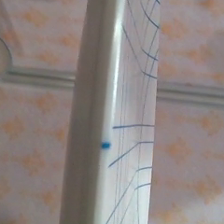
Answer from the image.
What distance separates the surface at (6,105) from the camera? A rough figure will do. Around 85 centimeters.
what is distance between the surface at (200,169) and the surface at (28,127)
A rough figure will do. About 38 centimeters.
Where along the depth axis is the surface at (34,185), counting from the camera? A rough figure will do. Roughly 78 centimeters from the viewpoint.
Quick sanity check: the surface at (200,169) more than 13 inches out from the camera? Yes
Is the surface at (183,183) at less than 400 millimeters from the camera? No
